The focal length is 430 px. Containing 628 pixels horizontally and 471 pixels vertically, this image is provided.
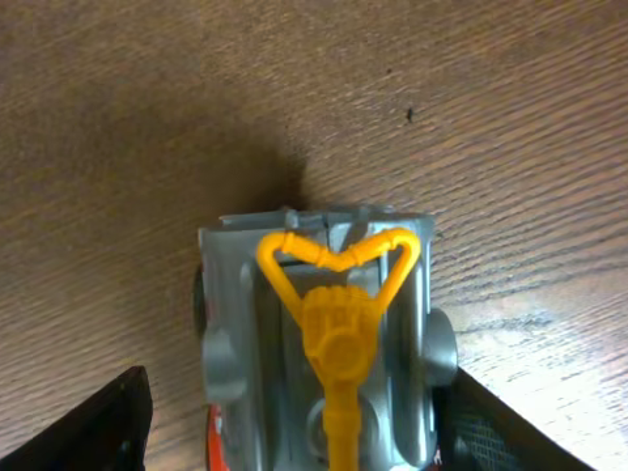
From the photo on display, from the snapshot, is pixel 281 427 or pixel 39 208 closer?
pixel 281 427

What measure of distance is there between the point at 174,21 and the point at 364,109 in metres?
0.07

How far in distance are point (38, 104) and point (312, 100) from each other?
87mm

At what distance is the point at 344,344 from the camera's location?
70 millimetres

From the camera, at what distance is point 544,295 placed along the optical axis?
15.1 centimetres

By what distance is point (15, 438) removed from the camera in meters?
0.14

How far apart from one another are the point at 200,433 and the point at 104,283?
0.06 meters

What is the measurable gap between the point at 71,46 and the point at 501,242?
0.15 metres

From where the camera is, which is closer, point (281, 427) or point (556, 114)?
point (281, 427)

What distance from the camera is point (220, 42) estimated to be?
13.2 cm

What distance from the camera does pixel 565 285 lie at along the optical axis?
152mm

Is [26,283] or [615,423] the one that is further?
[615,423]

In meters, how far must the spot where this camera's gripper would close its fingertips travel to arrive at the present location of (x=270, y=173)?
0.07

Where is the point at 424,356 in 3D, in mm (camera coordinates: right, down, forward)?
(21, 23, 82)

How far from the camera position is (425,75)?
0.14m

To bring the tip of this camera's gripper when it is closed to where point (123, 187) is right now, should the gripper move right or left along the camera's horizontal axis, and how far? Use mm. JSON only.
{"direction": "left", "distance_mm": 54}

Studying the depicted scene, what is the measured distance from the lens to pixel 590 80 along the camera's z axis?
0.15 meters

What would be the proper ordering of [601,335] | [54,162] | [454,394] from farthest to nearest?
[601,335] > [54,162] > [454,394]

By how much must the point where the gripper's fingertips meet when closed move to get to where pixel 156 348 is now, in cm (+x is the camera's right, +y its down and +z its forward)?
(-4.5, 0.4, 4.5)

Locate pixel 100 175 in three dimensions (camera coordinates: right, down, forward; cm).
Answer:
(-6.9, -1.9, 13.1)

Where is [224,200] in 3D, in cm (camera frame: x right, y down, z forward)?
(-2.9, -1.1, 13.7)

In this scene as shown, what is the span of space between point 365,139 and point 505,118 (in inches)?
1.84

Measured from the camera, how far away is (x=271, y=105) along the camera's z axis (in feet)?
0.44

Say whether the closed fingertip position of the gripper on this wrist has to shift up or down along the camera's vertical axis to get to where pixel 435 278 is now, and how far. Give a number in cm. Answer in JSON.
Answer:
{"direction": "up", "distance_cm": 2.0}

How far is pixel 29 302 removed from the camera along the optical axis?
13.3 centimetres

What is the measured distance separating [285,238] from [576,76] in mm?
124

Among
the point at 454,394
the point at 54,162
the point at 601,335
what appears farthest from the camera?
the point at 601,335
